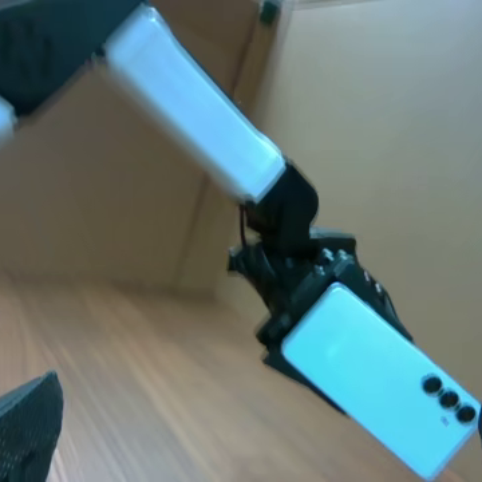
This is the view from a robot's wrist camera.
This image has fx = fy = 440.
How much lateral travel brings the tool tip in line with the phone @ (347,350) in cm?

5.7cm right

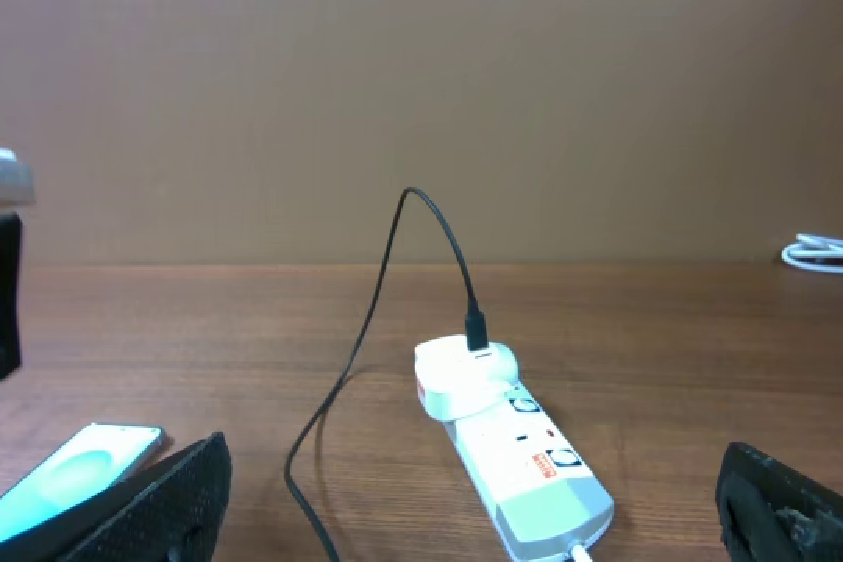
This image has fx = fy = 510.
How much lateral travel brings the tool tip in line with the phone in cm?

25.8cm left

